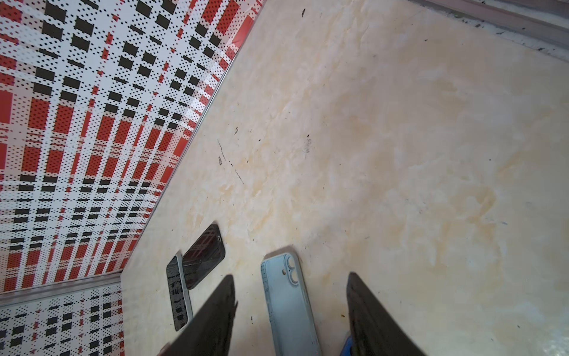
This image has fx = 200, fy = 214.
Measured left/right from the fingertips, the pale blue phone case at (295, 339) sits one centimetre right.
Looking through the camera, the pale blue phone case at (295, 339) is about twenty-seven centimetres away.
